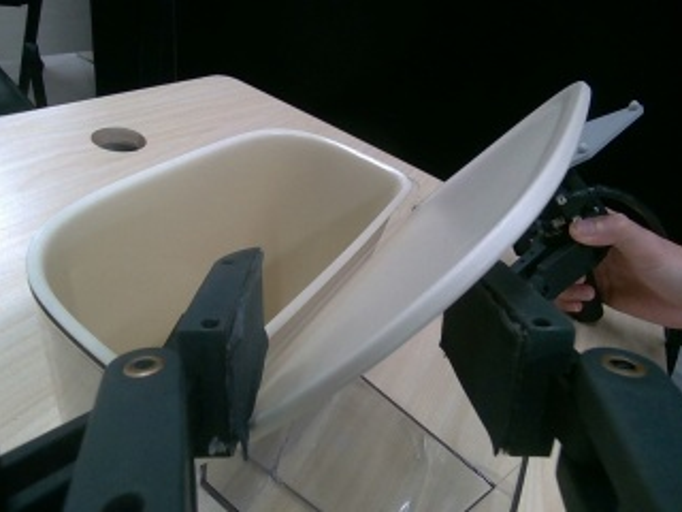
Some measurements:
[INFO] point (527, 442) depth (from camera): 0.079 m
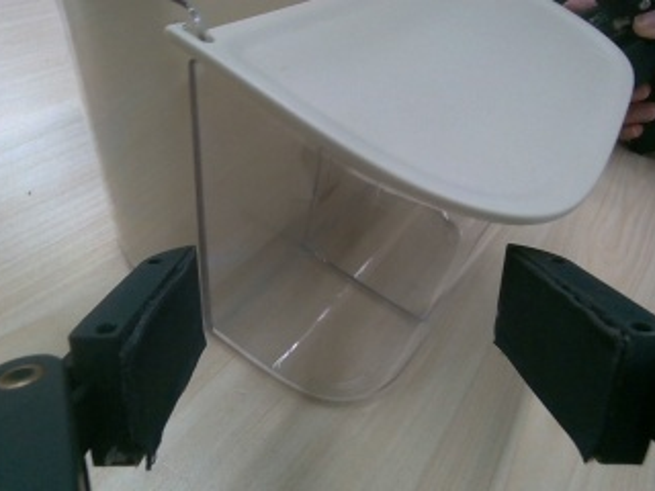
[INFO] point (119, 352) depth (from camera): 0.063 m
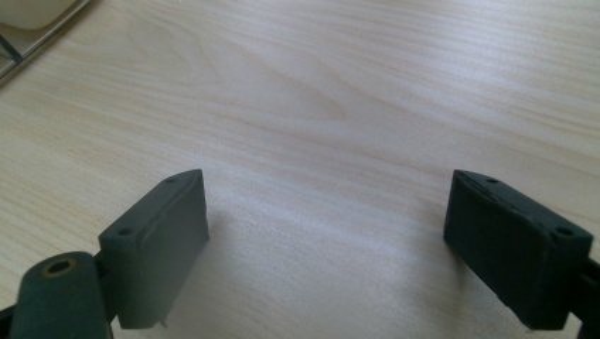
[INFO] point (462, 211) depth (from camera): 0.088 m
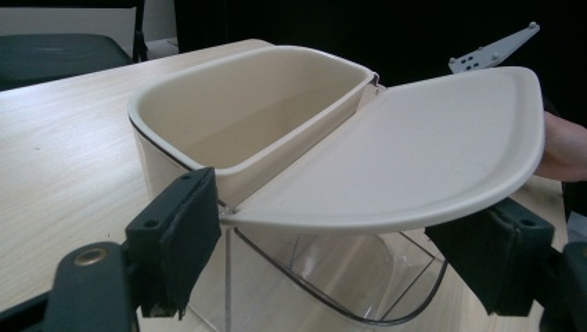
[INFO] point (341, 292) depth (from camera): 0.227 m
